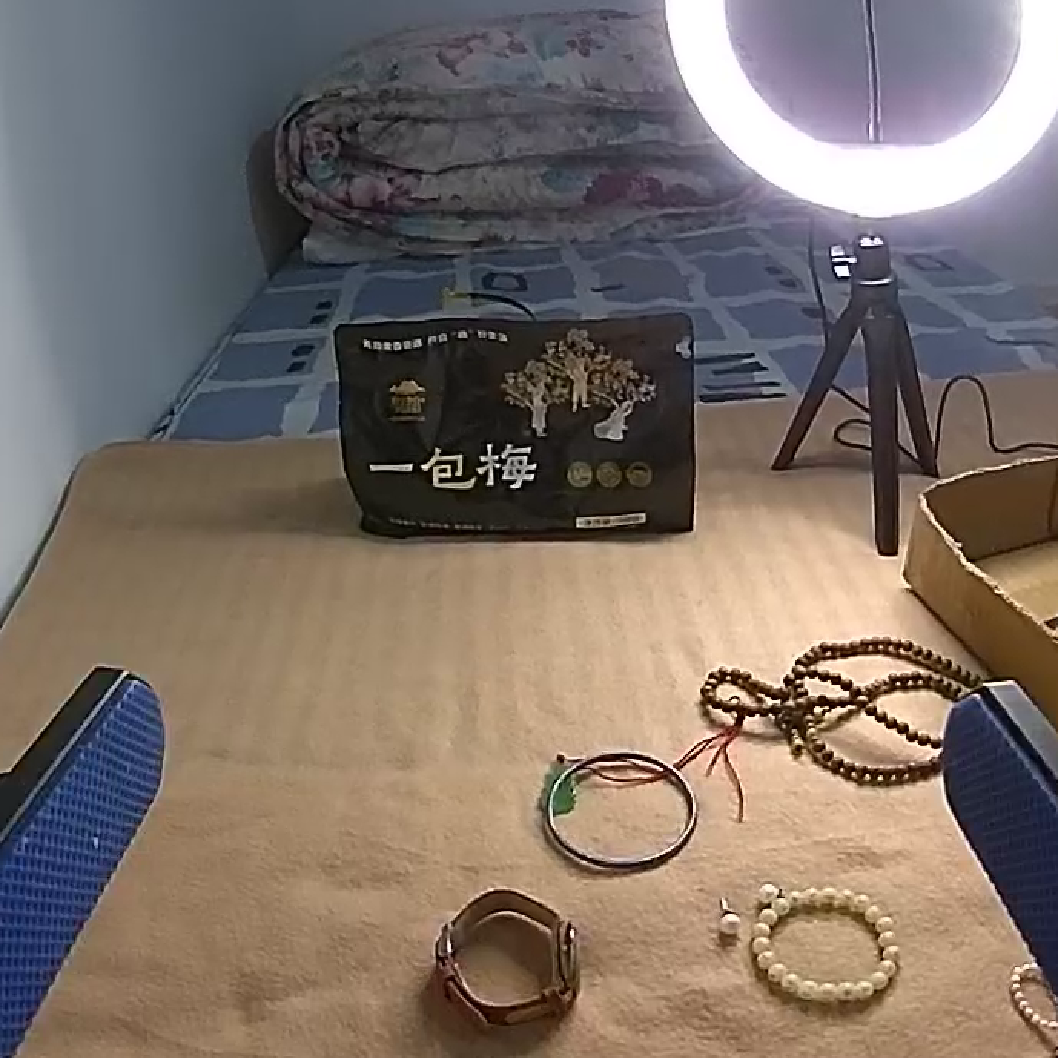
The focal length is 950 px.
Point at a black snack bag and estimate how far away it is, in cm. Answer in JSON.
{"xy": [519, 430], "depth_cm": 62.0}
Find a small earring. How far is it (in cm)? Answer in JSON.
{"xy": [730, 925], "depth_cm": 34.4}
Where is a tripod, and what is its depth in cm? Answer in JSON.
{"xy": [872, 16], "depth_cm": 50.6}
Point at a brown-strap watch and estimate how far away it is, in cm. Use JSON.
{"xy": [512, 968], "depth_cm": 33.5}
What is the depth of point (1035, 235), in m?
1.904
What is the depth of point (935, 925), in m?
0.329
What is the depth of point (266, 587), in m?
0.590
